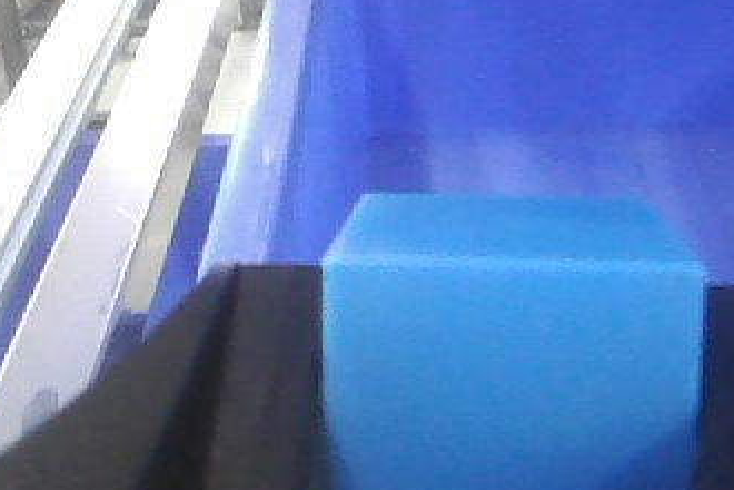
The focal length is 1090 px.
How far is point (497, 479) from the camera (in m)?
0.101
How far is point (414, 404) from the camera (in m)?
0.099
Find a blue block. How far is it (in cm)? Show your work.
Position in the image: (517, 339)
Edge pixels: (325, 405), (697, 405)
Apparent size = 697 - 325 = 372 px
Actual size ≈ 3.3 cm
Distance from the camera = focal length × actual size / apparent size = 1090 × 3.3 / 372 = 9.7 cm
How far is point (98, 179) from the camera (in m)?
0.575
